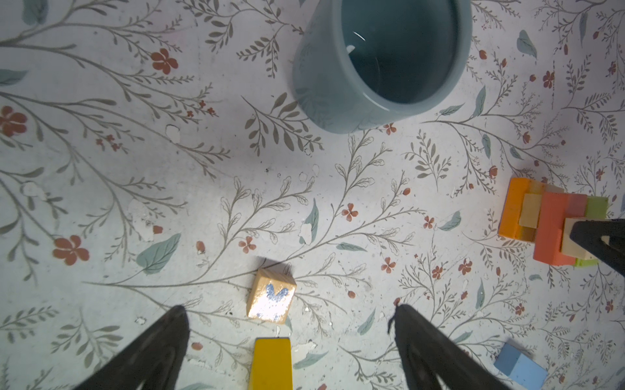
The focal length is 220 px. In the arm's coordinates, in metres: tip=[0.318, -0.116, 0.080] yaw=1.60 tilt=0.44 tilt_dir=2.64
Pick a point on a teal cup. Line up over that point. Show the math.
Teal cup: pixel (382, 53)
Where the gripper would land: (268, 252)
Error right in the image ≈ 0.080 m
Error up in the image ≈ 0.137 m
Image right, in the arm's axes = (cos(yaw), sin(yaw)) = (cos(1.60), sin(1.60)) = (-0.029, 1.000)
Image up, in the arm's axes = (-sin(yaw), cos(yaw)) = (-1.000, -0.029)
Move = error right × image right + error up × image up = 0.080 × (-0.029, 1.000) + 0.137 × (-1.000, -0.029) = (-0.139, 0.076) m
Target = tip + move = (0.318, -0.116) + (-0.139, 0.076) = (0.179, -0.040) m
Length of the move = √((-0.139)² + 0.076²) = 0.158 m
Lined up to begin with (within 0.02 m)? 0.158 ≥ 0.02, so no
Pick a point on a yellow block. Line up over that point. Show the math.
Yellow block: pixel (272, 370)
Where the gripper would land: (268, 252)
Error right in the image ≈ 0.001 m
Error up in the image ≈ -0.083 m
Image right, in the arm's axes = (cos(yaw), sin(yaw)) = (cos(1.60), sin(1.60)) = (-0.029, 1.000)
Image up, in the arm's axes = (-sin(yaw), cos(yaw)) = (-1.000, -0.029)
Move = error right × image right + error up × image up = 0.001 × (-0.029, 1.000) + (-0.083) × (-1.000, -0.029) = (0.083, 0.003) m
Target = tip + move = (0.318, -0.116) + (0.083, 0.003) = (0.401, -0.113) m
Length of the move = √(0.083² + 0.003²) = 0.083 m
Lined up to begin with (within 0.02 m)? 0.083 ≥ 0.02, so no
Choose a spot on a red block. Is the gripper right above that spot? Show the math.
Red block: pixel (554, 209)
Where the gripper would land: (268, 252)
Error right in the image ≈ 0.250 m
Error up in the image ≈ 0.028 m
Image right, in the arm's axes = (cos(yaw), sin(yaw)) = (cos(1.60), sin(1.60)) = (-0.029, 1.000)
Image up, in the arm's axes = (-sin(yaw), cos(yaw)) = (-1.000, -0.029)
Move = error right × image right + error up × image up = 0.250 × (-0.029, 1.000) + 0.028 × (-1.000, -0.029) = (-0.035, 0.249) m
Target = tip + move = (0.318, -0.116) + (-0.035, 0.249) = (0.283, 0.133) m
Length of the move = √((-0.035)² + 0.249²) = 0.251 m
Lined up (within 0.02 m)? 0.251 ≥ 0.02, so no
